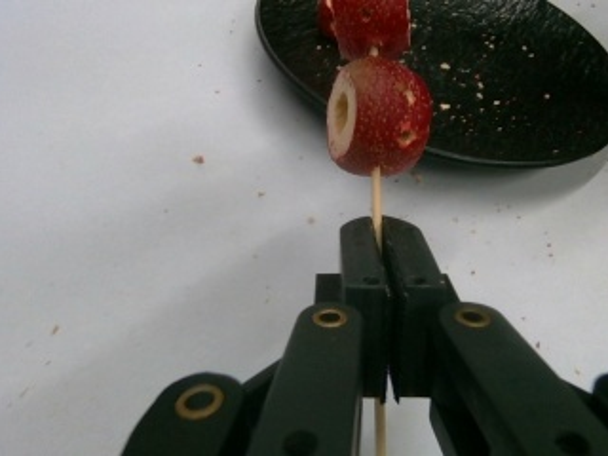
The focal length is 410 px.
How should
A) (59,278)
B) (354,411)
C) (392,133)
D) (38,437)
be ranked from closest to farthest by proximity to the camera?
1. (354,411)
2. (392,133)
3. (38,437)
4. (59,278)

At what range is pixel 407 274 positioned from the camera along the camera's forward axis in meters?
0.078

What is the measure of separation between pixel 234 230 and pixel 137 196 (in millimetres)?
41

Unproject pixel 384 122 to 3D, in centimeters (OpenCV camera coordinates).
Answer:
(1.6, -2.0, 7.9)

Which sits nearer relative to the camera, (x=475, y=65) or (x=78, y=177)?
(x=78, y=177)

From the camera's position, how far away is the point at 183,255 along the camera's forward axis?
0.151 metres

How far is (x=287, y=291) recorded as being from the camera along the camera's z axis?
0.479 ft

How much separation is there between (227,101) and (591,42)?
22.3 centimetres

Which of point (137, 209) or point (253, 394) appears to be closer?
point (253, 394)

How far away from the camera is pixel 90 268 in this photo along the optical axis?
145mm

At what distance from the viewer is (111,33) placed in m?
0.226

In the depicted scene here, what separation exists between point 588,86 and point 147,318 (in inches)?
9.85

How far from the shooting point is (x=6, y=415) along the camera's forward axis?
0.117 m

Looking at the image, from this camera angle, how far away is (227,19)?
24.7cm

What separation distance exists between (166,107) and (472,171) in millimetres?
148

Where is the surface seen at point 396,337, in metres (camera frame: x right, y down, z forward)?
(0.018, 0.021, 0.078)

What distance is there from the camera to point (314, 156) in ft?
0.613

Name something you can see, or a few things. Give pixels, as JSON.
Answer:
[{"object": "tan skewer", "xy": [375, 194]}]
